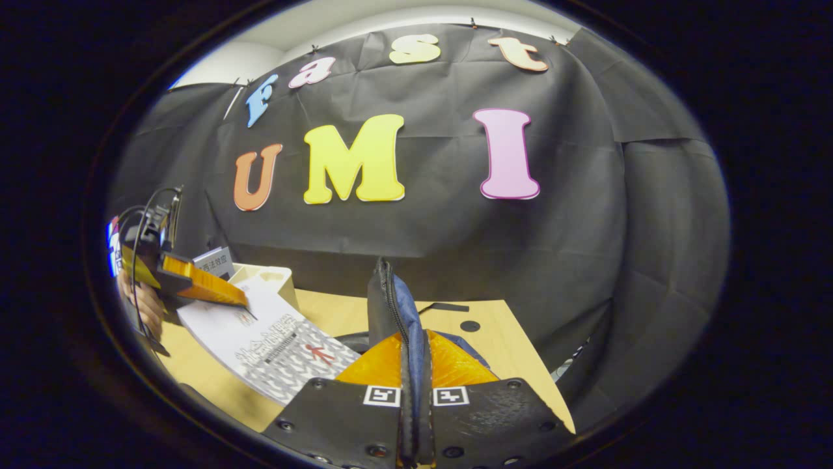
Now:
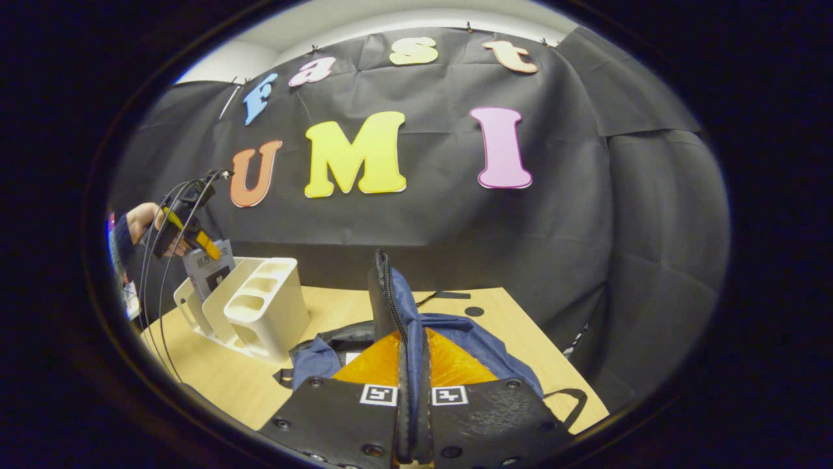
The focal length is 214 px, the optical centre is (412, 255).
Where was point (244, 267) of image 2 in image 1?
[243, 273]
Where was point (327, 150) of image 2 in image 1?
[324, 155]
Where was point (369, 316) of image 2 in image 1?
[364, 326]
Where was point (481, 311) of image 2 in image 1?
[477, 326]
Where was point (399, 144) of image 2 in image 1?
[397, 149]
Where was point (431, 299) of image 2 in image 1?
[428, 310]
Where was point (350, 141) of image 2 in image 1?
[348, 145]
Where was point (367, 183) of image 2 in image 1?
[365, 190]
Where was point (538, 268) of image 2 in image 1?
[541, 283]
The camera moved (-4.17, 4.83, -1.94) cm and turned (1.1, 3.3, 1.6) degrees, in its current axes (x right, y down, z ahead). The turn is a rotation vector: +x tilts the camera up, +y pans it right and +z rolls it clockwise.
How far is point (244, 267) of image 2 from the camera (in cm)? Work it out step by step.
Same point in image 1: (243, 273)
Lens distortion: too large to triangulate
Depth ≈ 43.2 cm
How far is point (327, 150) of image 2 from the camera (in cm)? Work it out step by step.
Same point in image 1: (324, 155)
Lens distortion: too large to triangulate
Depth ≈ 59.4 cm
